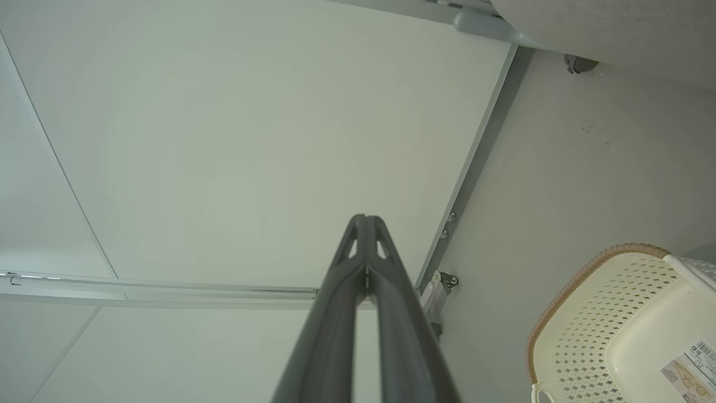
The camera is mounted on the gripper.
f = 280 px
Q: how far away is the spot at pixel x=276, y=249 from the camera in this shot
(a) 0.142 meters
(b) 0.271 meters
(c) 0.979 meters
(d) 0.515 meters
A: (c)
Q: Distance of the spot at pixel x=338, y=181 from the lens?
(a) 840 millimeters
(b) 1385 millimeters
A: (a)
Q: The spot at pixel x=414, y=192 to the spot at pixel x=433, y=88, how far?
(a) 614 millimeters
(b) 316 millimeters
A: (b)
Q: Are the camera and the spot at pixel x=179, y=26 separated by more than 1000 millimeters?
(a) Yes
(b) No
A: (b)
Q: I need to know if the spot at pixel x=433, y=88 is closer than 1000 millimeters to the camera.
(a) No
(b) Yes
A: (b)
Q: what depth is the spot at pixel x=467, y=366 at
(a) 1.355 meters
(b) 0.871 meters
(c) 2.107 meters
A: (b)
